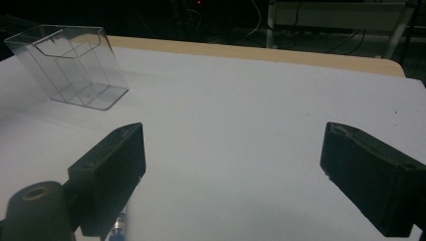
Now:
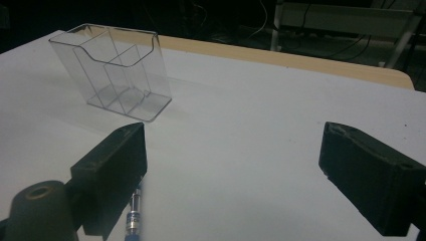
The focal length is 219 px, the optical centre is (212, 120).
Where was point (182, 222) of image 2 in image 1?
[168, 220]
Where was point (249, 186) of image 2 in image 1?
[237, 181]
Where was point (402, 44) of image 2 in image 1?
[397, 37]
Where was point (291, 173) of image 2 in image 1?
[280, 165]
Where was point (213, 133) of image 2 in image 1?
[201, 130]
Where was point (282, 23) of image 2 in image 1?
[276, 22]
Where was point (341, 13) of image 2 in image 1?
[333, 9]
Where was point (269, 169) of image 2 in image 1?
[258, 163]
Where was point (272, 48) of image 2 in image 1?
[268, 48]
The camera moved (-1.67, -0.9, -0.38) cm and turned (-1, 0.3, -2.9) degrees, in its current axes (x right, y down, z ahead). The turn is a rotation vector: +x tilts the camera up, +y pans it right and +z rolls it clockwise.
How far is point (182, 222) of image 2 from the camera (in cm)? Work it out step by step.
Same point in image 1: (168, 220)
Lens distortion: small
With the camera's turn undone = (168, 220) rotated by (1, -0.3, 2.9) degrees = (162, 213)
Shift in x = 162 - 182 = -20 px
Pixels from centre = 162 - 212 = -50 px
Depth = (focal length * move right - pixels from centre * move ahead) / shift = (219 * (-1.67) - (-50) * (-0.38)) / (-20) = (-365.73 - 19) / (-20) = -384.73 / (-20) = 19.2 cm
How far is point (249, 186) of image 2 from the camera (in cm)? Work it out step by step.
Same point in image 1: (237, 181)
Lens distortion: small
With the camera's turn undone = (237, 181) rotated by (1, -0.3, 2.9) degrees = (233, 178)
Shift in x = 233 - 249 = -16 px
Pixels from centre = 233 - 212 = 21 px
Depth = (focal length * move right - pixels from centre * move ahead) / shift = (219 * (-1.67) - 21 * (-0.38)) / (-16) = (-365.73 - (-7.98)) / (-16) = -357.75 / (-16) = 22.4 cm
